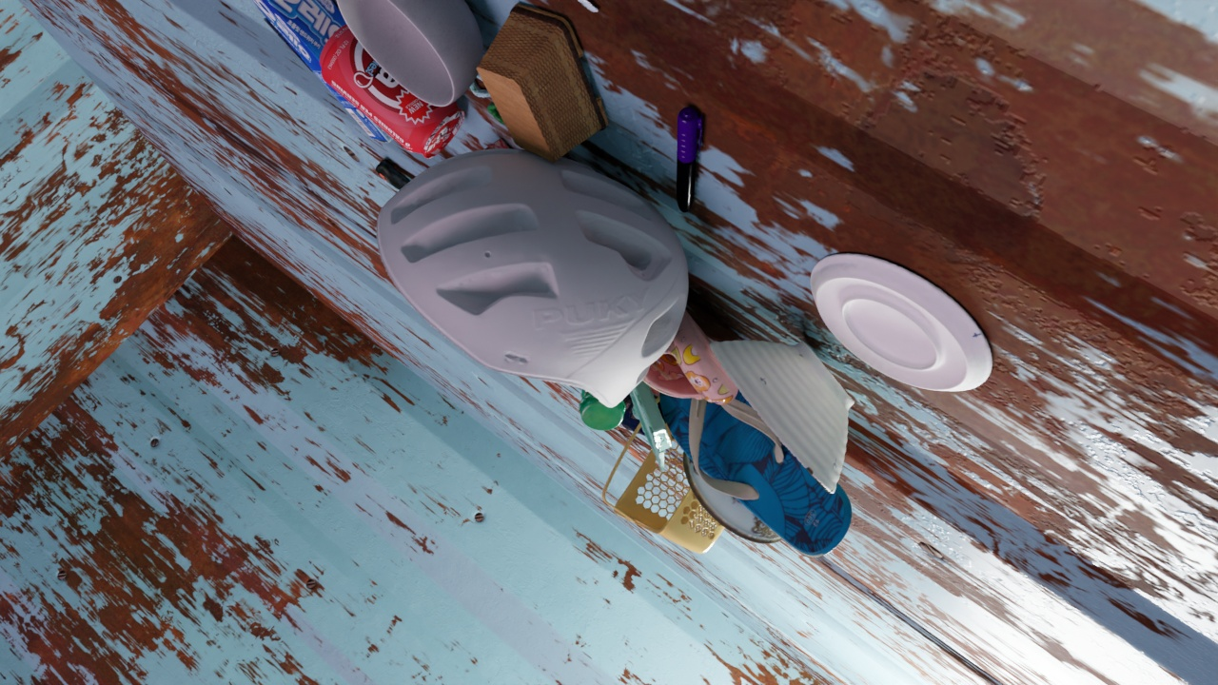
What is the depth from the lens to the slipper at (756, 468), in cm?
93.4
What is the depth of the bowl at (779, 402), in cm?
80.8
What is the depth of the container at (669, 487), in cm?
117.5
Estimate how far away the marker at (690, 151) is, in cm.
69.3
